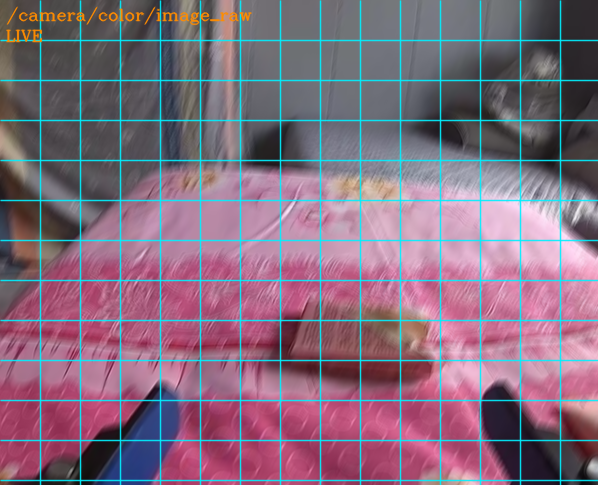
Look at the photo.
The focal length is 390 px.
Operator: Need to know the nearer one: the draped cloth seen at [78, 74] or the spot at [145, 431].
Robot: The spot at [145, 431] is closest.
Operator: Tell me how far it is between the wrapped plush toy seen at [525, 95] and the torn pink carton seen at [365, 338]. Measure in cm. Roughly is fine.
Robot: 193 cm or so.
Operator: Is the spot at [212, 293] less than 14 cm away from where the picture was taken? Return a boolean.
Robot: False
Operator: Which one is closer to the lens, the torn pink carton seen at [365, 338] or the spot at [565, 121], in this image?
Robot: The torn pink carton seen at [365, 338] is in front.
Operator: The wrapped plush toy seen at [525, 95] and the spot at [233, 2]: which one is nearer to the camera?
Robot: The spot at [233, 2], by the look of it.
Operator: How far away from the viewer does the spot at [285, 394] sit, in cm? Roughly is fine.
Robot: 24 cm, roughly.
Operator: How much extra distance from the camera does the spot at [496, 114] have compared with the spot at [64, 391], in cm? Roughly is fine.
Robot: About 146 cm further away.
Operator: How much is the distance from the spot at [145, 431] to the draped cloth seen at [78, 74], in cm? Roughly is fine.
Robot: Roughly 152 cm in a straight line.
